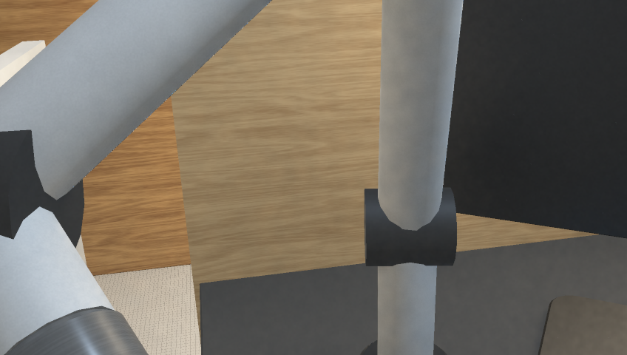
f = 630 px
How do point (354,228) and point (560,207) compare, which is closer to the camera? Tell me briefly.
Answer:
That's point (560,207).
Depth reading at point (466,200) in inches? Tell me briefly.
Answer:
Around 22.0 in.
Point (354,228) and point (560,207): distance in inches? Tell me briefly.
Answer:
About 12.2 in apart.
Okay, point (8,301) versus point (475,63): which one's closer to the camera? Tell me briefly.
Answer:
That's point (8,301).
